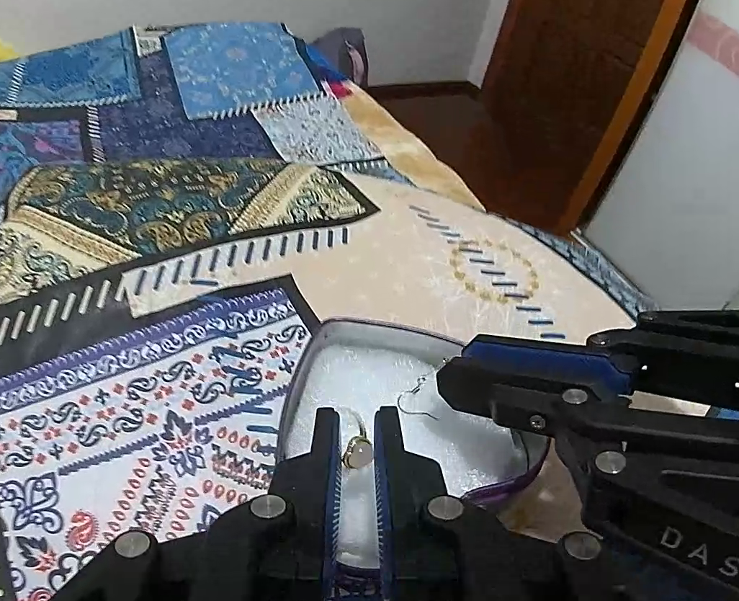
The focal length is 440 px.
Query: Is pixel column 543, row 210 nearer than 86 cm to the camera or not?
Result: No.
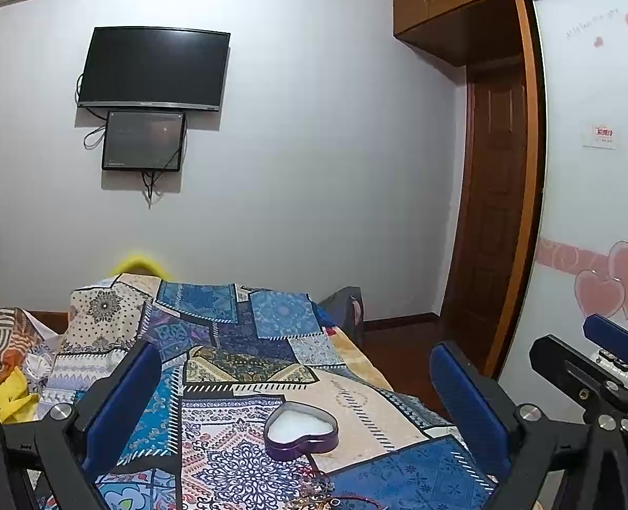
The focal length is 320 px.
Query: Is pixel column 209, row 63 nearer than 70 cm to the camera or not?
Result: No.
